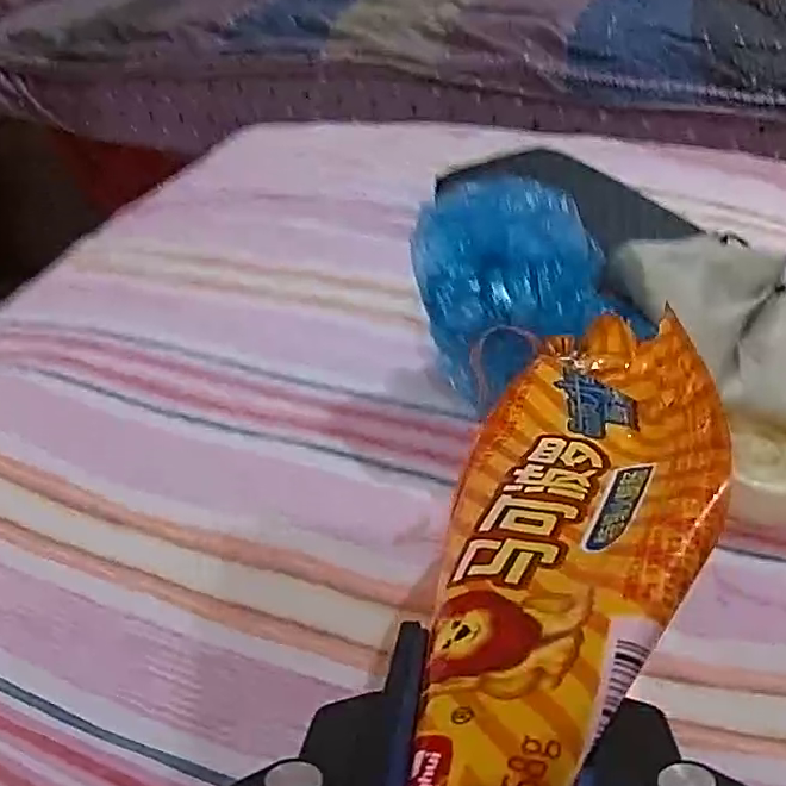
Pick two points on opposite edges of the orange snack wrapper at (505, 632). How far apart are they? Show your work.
True size ≈ 2.9 cm
Opposite edges: (435, 598), (627, 692)
Size in pixels = √((627 - 435)² + (692 - 598)²) = 214 px
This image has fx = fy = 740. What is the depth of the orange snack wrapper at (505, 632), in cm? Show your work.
Depth = focal length × true size / size in pixels = 740 × 2.9 / 214 = 10.0 cm
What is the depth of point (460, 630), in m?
0.096
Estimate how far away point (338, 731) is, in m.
0.089
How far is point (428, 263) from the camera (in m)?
0.208
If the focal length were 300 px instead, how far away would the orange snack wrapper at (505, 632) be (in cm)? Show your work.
Depth = focal length × true size / size in pixels = 300 × 2.9 / 214 = 4.1 cm
